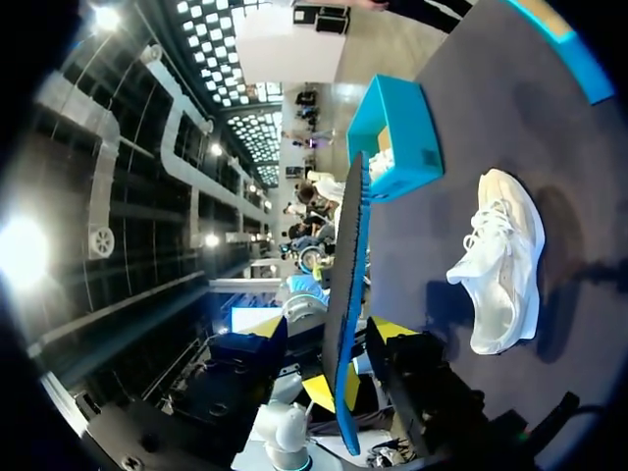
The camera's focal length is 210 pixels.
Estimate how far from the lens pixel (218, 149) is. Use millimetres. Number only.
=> 6294
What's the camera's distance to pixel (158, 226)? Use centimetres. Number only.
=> 398.8
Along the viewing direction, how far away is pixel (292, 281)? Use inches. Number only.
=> 128.8
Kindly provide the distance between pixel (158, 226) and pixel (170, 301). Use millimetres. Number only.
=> 2059
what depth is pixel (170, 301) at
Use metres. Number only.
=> 4.261
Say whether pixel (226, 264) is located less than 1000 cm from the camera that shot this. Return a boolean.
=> True
